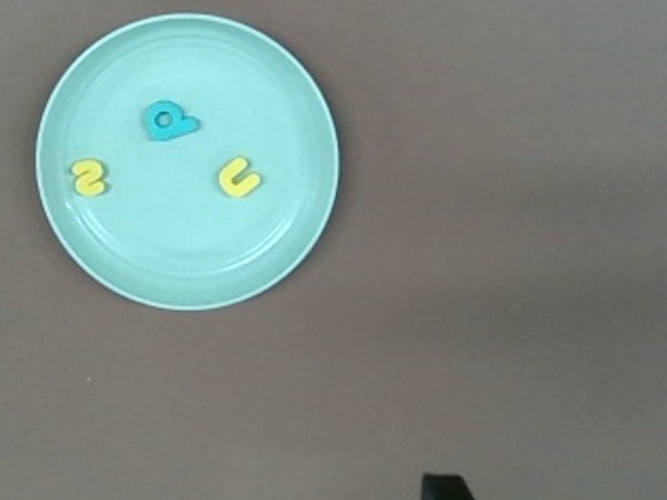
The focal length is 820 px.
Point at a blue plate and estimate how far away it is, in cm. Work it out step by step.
Pixel: (186, 150)
Endpoints: (36, 161), (336, 161)
Span in the image = 336 − 36 = 300 px
Actual span ≈ 19.8 cm
Depth = focal length × actual span ÷ span in the image = 820 × 19.8 ÷ 300 = 54.1 cm
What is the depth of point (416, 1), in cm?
53.8
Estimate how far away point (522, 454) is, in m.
0.612
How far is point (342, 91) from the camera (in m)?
0.552
